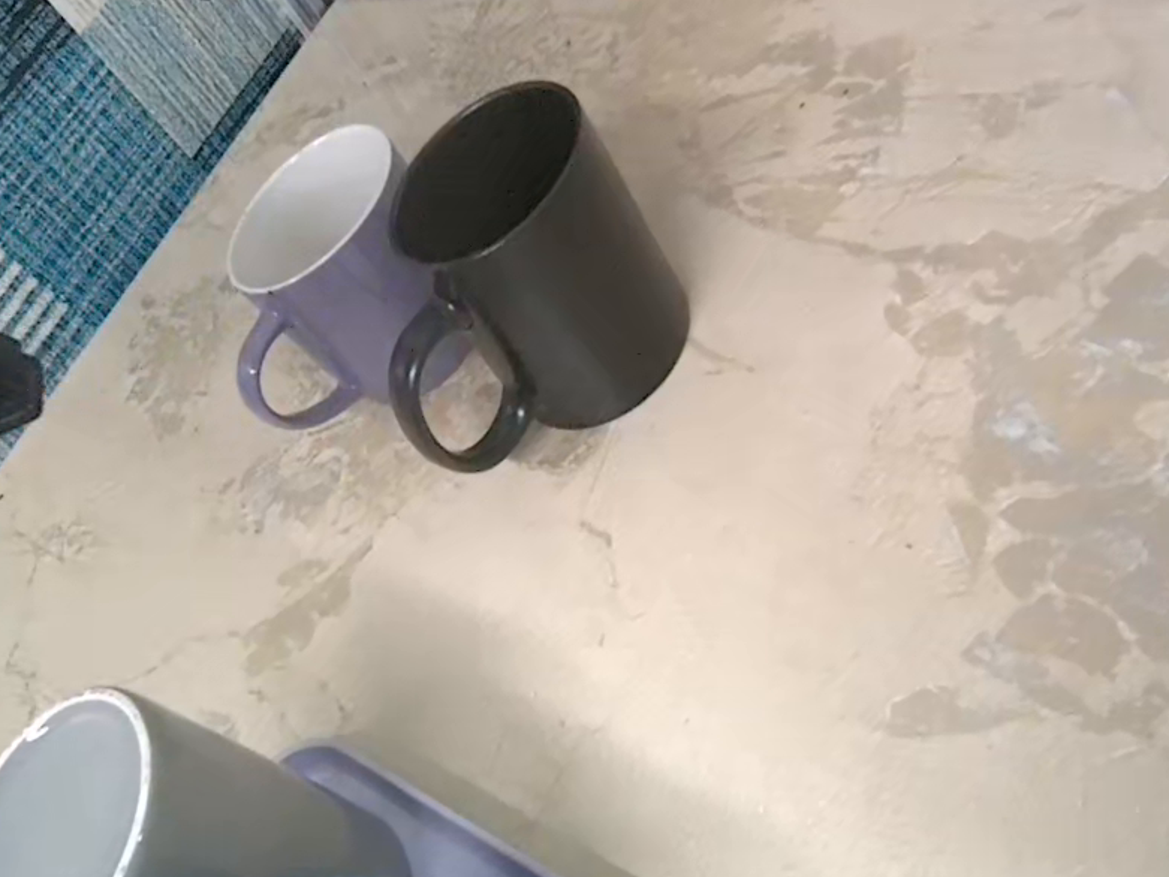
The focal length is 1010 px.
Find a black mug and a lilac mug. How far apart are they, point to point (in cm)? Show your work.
Black mug: at (541, 256), depth ≈ 33.7 cm
Lilac mug: at (370, 300), depth ≈ 41.9 cm
Offset in the image plane ≈ 6.8 cm
Depth offset = 41.9 - 33.7 = 8.2 cm
Distance = √(offset in the image plane² + depth offset²) = √(6.8² + 8.2²) = 10.7 cm
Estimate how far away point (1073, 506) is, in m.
0.290
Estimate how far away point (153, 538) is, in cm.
51.8
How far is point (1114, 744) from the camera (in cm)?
25.5
